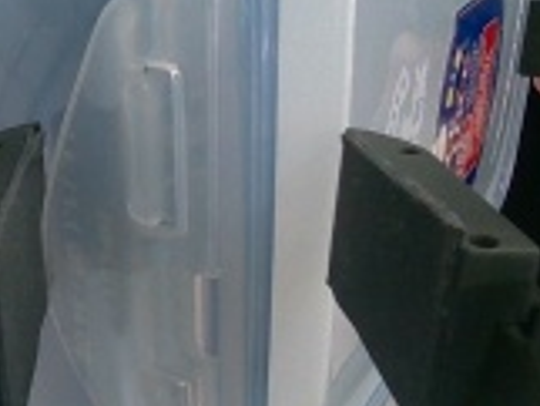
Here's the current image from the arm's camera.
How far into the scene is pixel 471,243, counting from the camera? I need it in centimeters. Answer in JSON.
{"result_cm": 8.4}
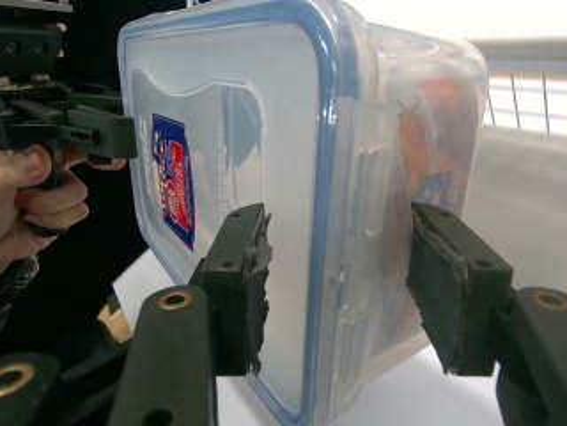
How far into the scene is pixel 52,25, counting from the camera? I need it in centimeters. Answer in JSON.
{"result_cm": 26.5}
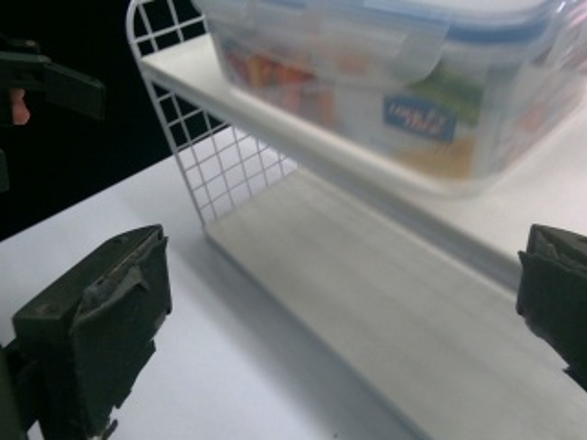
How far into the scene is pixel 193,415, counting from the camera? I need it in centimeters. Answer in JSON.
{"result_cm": 31.2}
